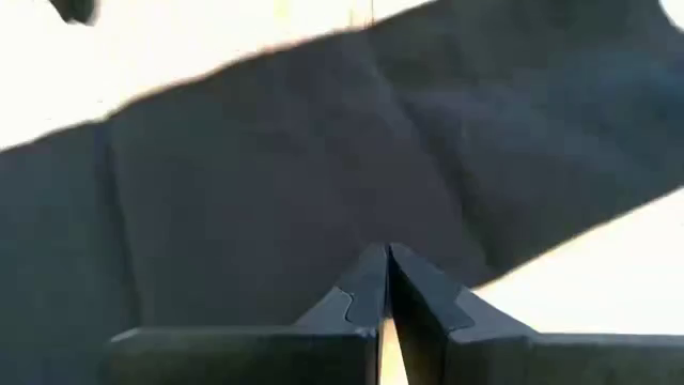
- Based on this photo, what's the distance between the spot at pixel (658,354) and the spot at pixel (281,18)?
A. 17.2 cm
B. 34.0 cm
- A
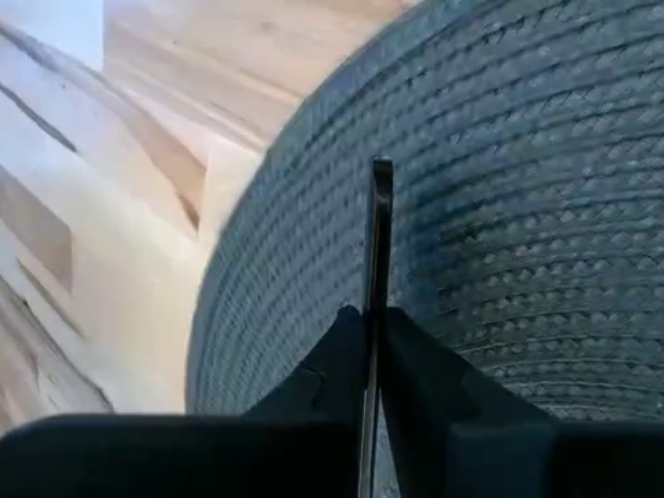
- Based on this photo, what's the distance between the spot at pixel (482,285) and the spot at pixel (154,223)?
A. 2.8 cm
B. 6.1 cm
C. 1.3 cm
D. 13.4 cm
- D
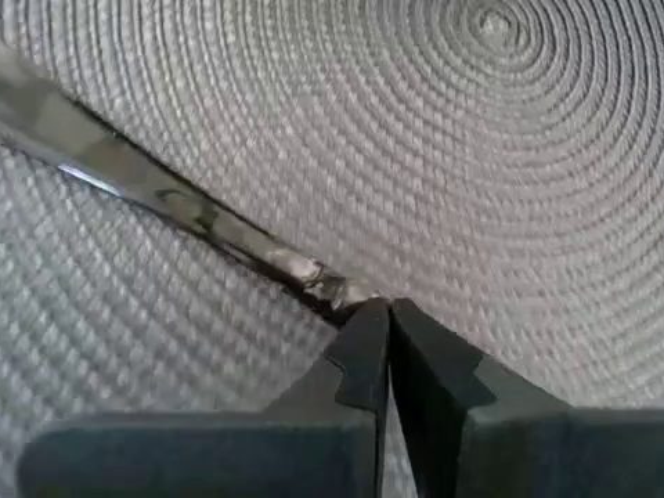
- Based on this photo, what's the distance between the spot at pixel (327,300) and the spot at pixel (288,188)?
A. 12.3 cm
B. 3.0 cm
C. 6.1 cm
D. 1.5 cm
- B
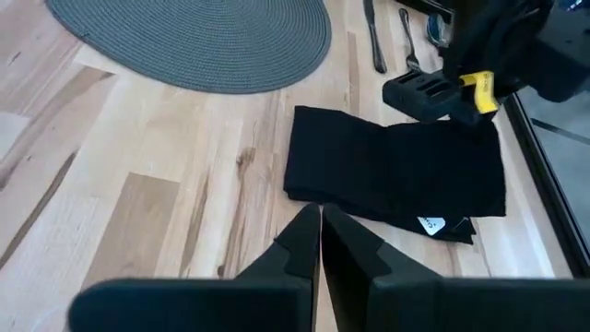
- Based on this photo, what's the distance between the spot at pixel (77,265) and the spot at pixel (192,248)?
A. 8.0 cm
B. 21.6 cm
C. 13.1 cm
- A
